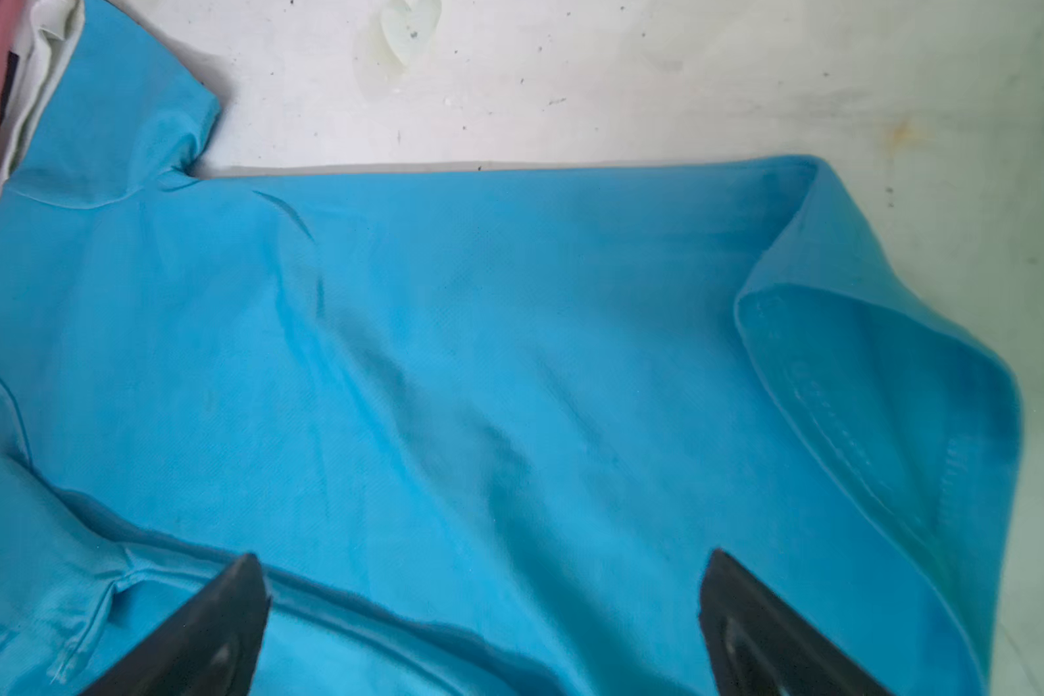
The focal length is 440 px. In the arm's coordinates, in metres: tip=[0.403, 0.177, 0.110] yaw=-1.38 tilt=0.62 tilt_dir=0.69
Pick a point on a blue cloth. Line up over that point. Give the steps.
Blue cloth: pixel (470, 390)
Going straight down, the gripper lands at: (559, 468)
Offset right in the picture ~ -0.038 m
Offset up in the picture ~ 0.029 m
Picture right, in the arm's axes = (cos(yaw), sin(yaw)) = (cos(-1.38), sin(-1.38)) = (0.190, -0.982)
Picture up, in the arm's axes = (-sin(yaw), cos(yaw)) = (0.982, 0.190)
Move = offset right * picture right + offset up * picture up = -0.038 * (0.190, -0.982) + 0.029 * (0.982, 0.190) = (0.021, 0.043) m
New position = tip + move = (0.403, 0.177) + (0.021, 0.043) = (0.424, 0.220) m
Distance to move = sqrt(0.021**2 + 0.043**2) = 0.048 m
Already lined up (within 0.02 m)? 0.048 >= 0.02, so no
